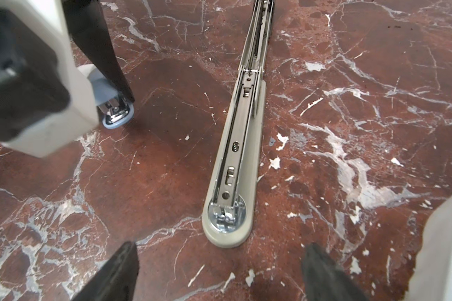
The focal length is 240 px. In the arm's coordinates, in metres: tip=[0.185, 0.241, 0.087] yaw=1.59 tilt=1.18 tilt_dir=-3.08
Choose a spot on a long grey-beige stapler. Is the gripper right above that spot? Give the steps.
Long grey-beige stapler: at (238, 130)
Going straight down, the gripper lands at: (229, 285)
Offset right in the picture ≈ 0.014 m
Offset up in the picture ≈ 0.094 m
Picture right, in the arm's axes = (cos(yaw), sin(yaw)) = (cos(1.59), sin(1.59)) = (-0.019, 1.000)
Picture up, in the arm's axes = (-sin(yaw), cos(yaw)) = (-1.000, -0.019)
Move = offset right × picture right + offset up × picture up = 0.014 × (-0.019, 1.000) + 0.094 × (-1.000, -0.019) = (-0.094, 0.012) m
New position = tip + move = (0.185, 0.241) + (-0.094, 0.012) = (0.091, 0.253) m
Distance to move = √((-0.094)² + 0.012²) = 0.095 m
Lined up (within 0.02 m)? 0.095 ≥ 0.02, so no
